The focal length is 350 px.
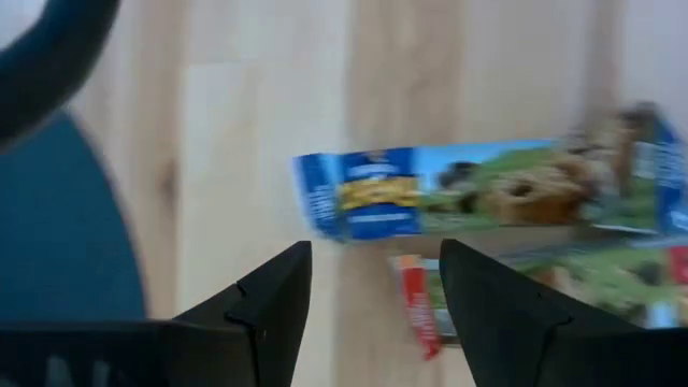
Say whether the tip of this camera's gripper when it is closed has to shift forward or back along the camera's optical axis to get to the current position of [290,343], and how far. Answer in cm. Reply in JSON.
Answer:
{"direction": "back", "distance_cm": 2.7}

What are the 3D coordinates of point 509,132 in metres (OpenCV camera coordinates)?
(0.063, -0.025, 0.134)

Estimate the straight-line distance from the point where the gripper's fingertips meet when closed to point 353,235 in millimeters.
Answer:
28

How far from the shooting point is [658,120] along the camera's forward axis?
111 mm

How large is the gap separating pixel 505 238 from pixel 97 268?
0.211 metres

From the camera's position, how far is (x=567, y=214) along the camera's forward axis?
113 mm

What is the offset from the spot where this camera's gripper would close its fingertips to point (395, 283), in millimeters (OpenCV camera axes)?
(11, 18, 39)

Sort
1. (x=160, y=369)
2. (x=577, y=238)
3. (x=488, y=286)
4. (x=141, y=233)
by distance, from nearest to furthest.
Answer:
(x=160, y=369)
(x=488, y=286)
(x=577, y=238)
(x=141, y=233)

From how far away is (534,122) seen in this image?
5.16 inches

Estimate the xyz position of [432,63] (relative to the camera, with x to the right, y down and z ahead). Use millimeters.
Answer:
(35, -54, 141)

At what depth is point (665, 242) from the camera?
0.109m

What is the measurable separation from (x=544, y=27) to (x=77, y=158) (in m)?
0.241

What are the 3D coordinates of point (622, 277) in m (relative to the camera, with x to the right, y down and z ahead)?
(0.090, 0.026, 0.112)

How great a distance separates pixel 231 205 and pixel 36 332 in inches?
5.42

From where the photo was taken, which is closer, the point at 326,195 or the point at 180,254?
the point at 326,195

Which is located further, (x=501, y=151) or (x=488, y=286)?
(x=501, y=151)

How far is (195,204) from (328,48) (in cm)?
10.0

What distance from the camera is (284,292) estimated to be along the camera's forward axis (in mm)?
76

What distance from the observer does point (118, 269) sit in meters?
0.190

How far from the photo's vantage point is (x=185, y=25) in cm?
17.4

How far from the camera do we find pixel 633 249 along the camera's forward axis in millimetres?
111

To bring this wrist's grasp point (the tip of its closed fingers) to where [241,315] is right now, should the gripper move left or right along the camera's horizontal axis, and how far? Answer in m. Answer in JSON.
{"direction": "left", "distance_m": 0.029}

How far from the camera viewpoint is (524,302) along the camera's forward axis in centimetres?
6.6

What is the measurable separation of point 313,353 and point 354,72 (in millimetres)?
128

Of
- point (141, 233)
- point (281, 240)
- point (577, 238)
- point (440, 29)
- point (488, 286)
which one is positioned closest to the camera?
point (488, 286)

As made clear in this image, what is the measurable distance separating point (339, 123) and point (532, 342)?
114mm

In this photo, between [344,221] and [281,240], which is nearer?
[344,221]
